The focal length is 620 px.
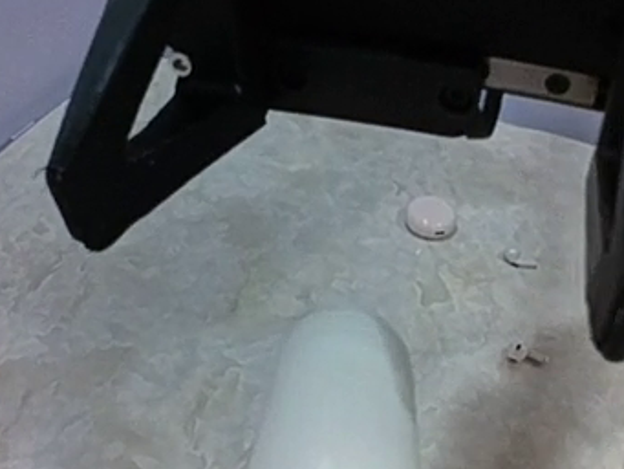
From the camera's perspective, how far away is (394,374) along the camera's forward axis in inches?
3.88

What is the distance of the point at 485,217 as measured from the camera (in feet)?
1.973

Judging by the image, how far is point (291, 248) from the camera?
55.4cm

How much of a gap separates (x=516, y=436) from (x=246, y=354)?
0.208 metres

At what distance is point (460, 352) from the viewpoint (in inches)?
18.42

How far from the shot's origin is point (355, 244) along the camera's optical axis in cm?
56.3

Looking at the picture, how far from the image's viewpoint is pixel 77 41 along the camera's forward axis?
2.583ft

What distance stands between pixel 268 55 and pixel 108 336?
377 mm

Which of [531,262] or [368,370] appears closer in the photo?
[368,370]

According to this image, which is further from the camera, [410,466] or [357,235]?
[357,235]

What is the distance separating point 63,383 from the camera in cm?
42.8

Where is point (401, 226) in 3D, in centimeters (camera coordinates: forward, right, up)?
(58.6, 8.5, 0.8)

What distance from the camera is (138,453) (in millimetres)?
390

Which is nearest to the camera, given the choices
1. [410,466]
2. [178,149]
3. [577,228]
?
[410,466]

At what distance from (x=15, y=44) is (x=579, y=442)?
0.721 metres

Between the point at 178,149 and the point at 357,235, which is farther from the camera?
the point at 357,235

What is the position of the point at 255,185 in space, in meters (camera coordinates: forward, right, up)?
(0.625, -0.057, 0.049)

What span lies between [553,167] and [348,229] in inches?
10.95

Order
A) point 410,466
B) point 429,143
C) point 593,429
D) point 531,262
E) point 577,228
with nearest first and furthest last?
point 410,466
point 593,429
point 531,262
point 577,228
point 429,143

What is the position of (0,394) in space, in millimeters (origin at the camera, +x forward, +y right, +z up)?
(415, -232, -117)

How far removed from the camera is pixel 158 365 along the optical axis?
0.448 meters
